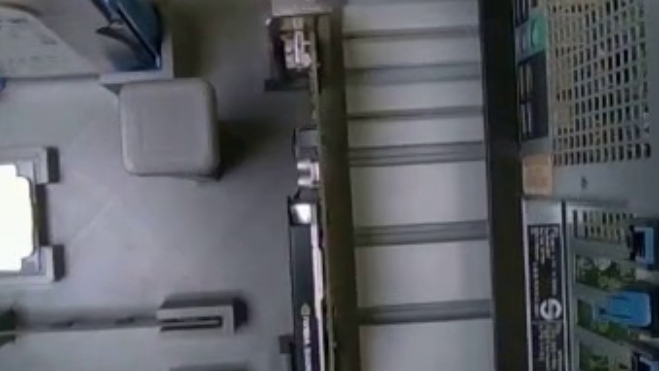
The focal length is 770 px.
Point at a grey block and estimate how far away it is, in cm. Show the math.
Location: (168, 119)
Edges: (123, 133), (216, 126)
Span in pixels = sqrt((216 - 123)^2 + (133 - 126)^2) = 93 px
Real span ≈ 2.9 cm
Depth = focal length * real span / span in pixels = 770 * 2.9 / 93 = 24.0 cm
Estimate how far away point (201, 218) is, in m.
0.37
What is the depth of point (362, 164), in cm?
37.9
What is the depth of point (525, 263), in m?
0.36
